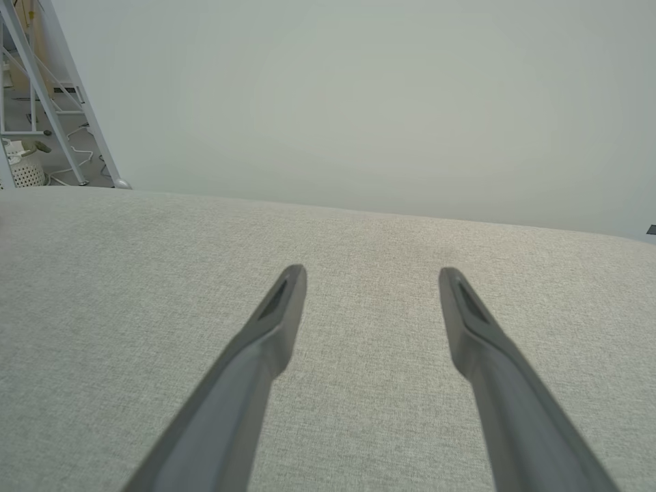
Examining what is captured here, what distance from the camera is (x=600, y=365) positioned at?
23.9 centimetres

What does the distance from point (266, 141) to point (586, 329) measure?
588mm

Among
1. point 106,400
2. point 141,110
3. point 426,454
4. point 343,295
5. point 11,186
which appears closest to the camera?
point 426,454

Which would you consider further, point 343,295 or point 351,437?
point 343,295

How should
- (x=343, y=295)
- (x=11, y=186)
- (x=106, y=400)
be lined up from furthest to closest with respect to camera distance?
(x=11, y=186) → (x=343, y=295) → (x=106, y=400)

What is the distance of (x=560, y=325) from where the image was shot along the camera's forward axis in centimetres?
27.2

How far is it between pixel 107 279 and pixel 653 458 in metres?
0.46

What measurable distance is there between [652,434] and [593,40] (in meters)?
0.49

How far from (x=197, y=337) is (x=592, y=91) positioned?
600mm

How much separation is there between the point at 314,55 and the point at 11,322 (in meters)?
0.51

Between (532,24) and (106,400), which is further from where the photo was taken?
(532,24)

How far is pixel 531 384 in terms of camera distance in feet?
0.20

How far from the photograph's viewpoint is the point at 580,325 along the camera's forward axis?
27.1cm

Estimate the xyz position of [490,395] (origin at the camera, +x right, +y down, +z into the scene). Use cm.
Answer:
(3.4, 3.1, 6.7)

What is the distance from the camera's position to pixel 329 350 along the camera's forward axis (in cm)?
26.0

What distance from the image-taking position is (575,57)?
1.417 ft

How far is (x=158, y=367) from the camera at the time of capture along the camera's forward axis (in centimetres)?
25.7

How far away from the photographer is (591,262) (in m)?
0.35

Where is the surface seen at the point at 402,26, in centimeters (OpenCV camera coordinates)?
(10.9, -32.5, 48.0)

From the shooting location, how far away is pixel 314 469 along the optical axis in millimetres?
198

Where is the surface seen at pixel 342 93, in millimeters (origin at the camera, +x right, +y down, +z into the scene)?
(25, -257, 564)

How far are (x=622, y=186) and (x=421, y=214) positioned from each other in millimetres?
338

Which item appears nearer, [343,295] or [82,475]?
[82,475]
